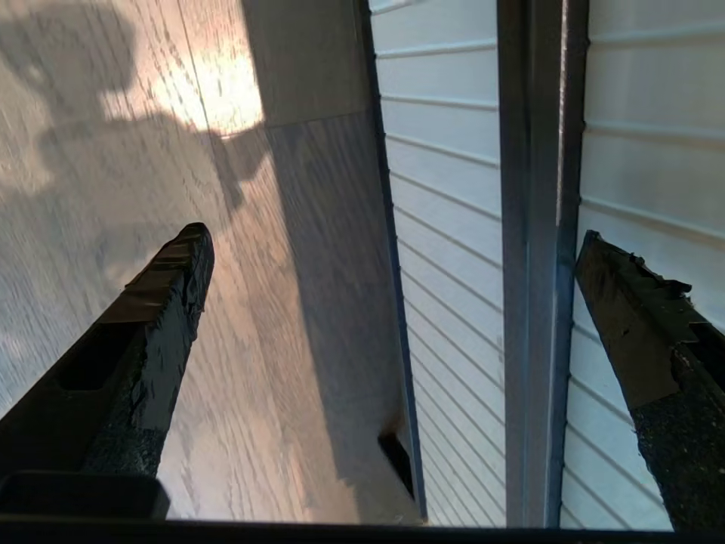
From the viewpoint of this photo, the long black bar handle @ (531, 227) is 15 cm away.
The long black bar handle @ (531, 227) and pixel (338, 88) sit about 27 cm from each other.
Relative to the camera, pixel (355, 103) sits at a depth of 38 cm.
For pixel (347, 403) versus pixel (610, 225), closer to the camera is pixel (610, 225).
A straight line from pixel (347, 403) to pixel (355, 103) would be 28 cm long.
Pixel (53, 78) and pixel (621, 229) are 34 cm apart.
